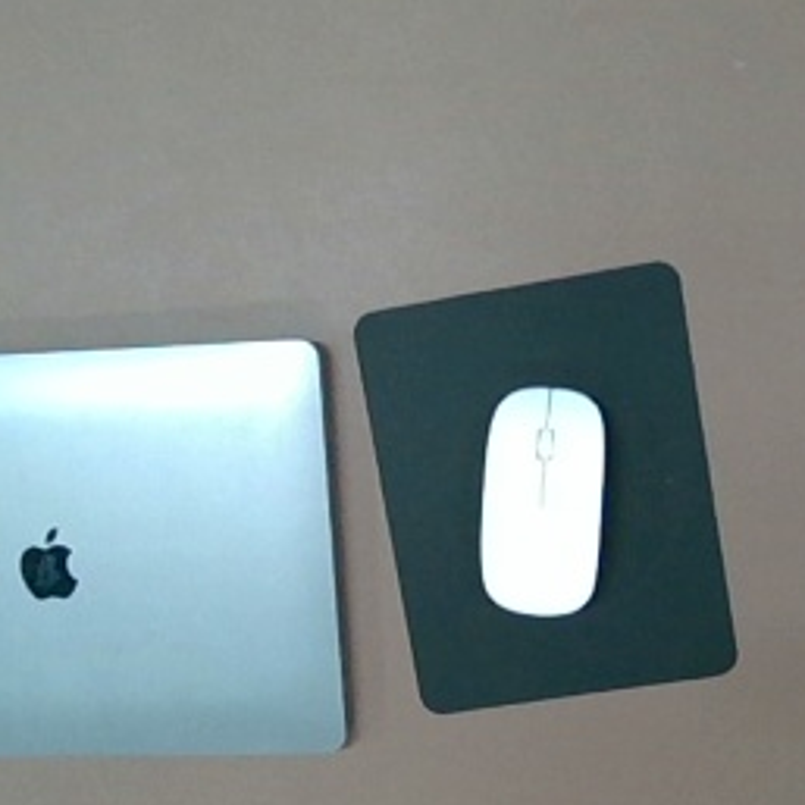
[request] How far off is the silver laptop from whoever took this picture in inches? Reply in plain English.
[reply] I'd estimate 24.5 inches.
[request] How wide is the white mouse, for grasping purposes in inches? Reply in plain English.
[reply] 2.2 inches wide.
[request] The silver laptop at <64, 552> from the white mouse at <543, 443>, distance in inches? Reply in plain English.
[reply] Roughly 10.1 inches.
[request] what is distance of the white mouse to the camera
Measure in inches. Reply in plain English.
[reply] Its depth is about 23.1 inches.
